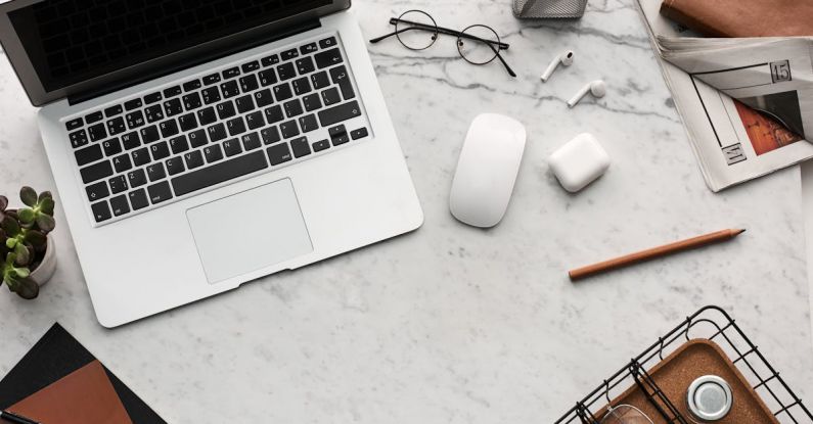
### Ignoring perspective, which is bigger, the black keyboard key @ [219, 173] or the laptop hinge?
the laptop hinge

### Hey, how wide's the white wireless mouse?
approximately 2.3 inches

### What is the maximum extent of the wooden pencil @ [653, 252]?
approximately 6.8 inches

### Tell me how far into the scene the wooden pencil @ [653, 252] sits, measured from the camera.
approximately 46.5 inches

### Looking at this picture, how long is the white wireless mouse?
approximately 4.3 inches

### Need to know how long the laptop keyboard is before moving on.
approximately 10.9 inches

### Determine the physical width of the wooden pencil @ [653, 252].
approximately 0.3 inches

